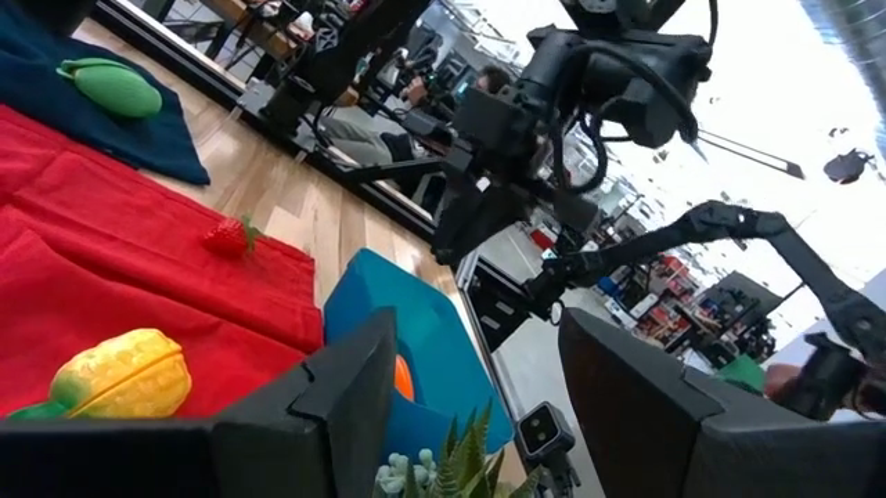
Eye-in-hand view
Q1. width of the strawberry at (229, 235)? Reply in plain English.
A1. Probably around 3.7 cm.

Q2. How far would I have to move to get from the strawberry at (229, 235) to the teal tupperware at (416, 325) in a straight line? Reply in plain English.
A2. roughly 20.7 cm

